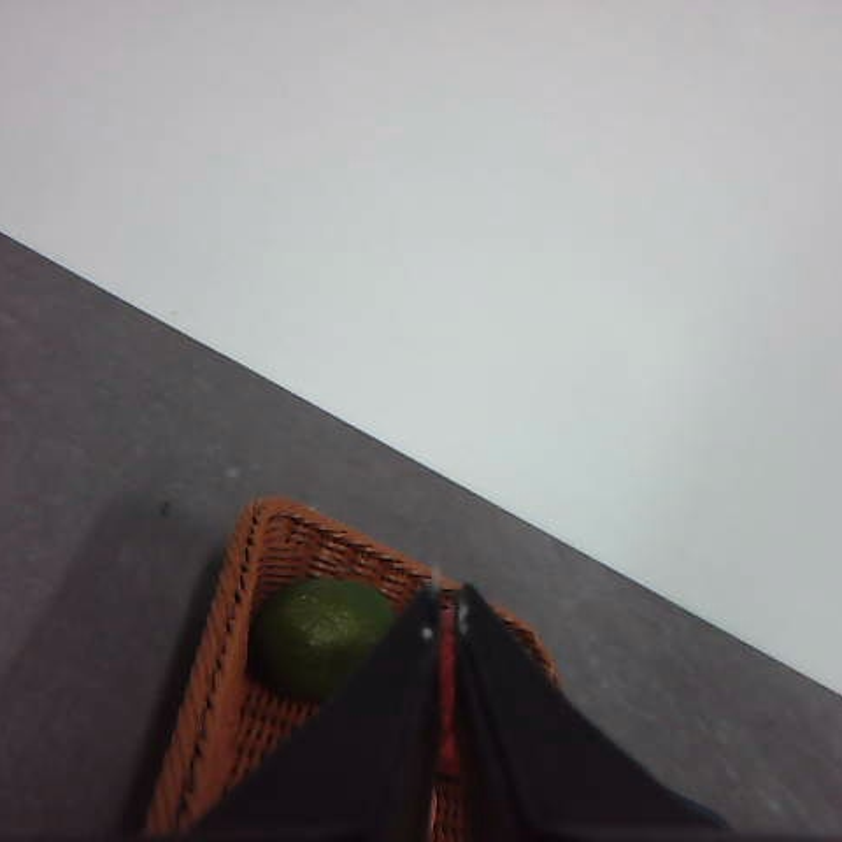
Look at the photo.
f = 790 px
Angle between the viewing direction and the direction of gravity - 74 degrees
